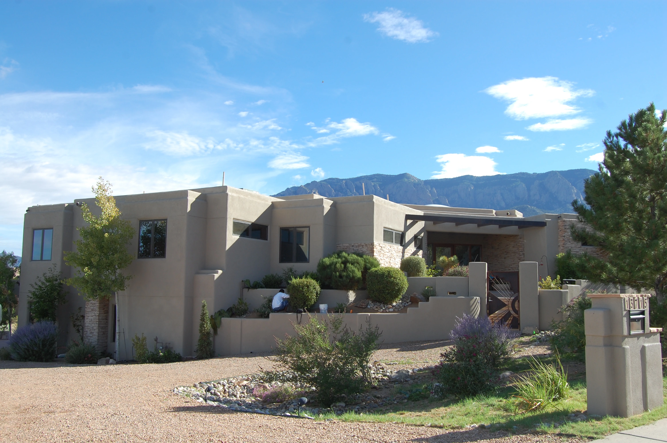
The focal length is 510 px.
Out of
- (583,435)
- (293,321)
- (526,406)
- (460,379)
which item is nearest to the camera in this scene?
(583,435)

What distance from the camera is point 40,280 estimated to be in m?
22.2

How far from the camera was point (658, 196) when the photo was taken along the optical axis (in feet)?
39.5

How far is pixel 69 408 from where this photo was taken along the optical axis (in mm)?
9016

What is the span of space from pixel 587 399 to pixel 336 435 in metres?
3.79

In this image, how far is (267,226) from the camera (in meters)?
21.8

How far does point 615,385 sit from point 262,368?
8626mm

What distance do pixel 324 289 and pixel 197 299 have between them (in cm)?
477

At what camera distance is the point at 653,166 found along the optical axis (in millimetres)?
11852

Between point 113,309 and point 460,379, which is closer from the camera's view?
point 460,379

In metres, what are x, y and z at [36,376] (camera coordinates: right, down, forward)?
(-7.91, 4.14, 13.57)

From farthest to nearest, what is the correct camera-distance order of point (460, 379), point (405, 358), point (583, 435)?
1. point (405, 358)
2. point (460, 379)
3. point (583, 435)

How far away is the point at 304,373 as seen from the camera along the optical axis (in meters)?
10.3

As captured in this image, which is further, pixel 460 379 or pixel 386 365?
pixel 386 365

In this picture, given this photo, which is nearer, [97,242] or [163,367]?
[163,367]

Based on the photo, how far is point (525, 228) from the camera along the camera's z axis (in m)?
24.7

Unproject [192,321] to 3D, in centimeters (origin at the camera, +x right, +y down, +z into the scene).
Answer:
(-522, 371, 1889)

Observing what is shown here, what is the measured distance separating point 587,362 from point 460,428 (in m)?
2.16

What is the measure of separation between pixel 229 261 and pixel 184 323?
2.77 m

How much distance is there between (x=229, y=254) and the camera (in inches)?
764

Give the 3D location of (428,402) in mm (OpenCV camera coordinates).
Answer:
(1823, 3478, 9789)

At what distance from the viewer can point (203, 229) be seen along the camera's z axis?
770 inches

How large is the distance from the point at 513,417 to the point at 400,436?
6.33ft
